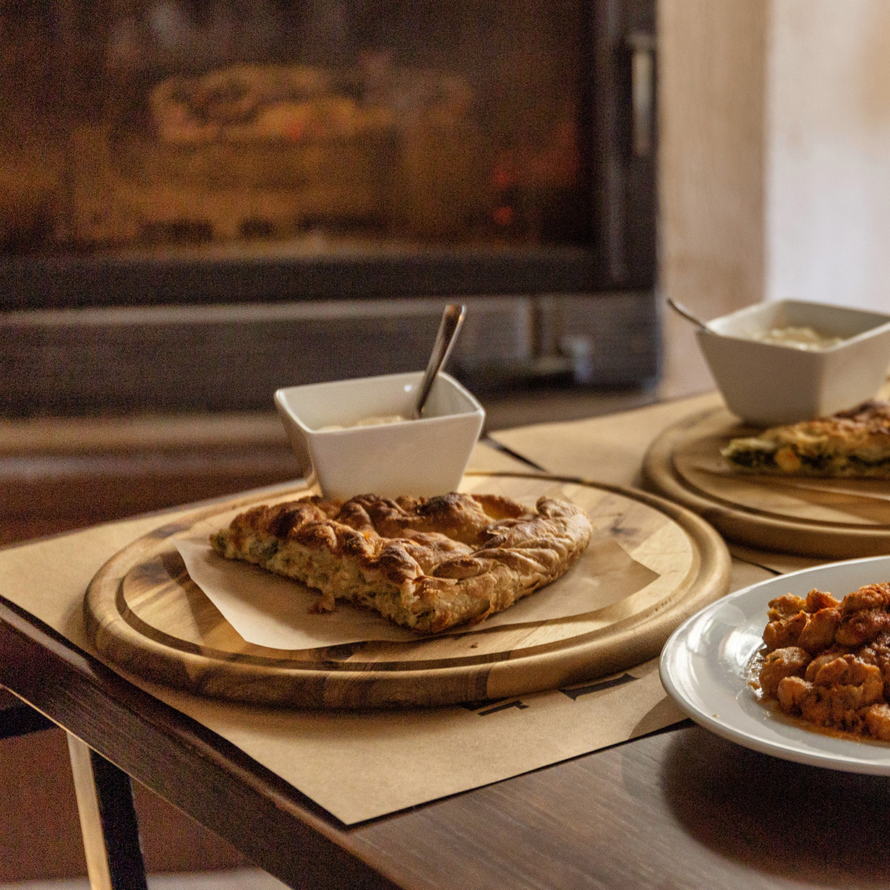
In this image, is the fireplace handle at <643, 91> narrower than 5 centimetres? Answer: Yes
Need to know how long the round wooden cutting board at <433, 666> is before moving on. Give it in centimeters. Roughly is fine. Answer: Roughly 29 centimetres
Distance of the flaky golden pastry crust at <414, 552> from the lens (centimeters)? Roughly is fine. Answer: Roughly 86 centimetres
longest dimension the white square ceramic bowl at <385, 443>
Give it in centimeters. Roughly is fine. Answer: Roughly 10 centimetres
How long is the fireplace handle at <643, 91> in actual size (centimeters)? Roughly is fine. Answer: Roughly 13 centimetres
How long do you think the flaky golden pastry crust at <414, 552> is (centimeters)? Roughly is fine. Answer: Roughly 18 centimetres
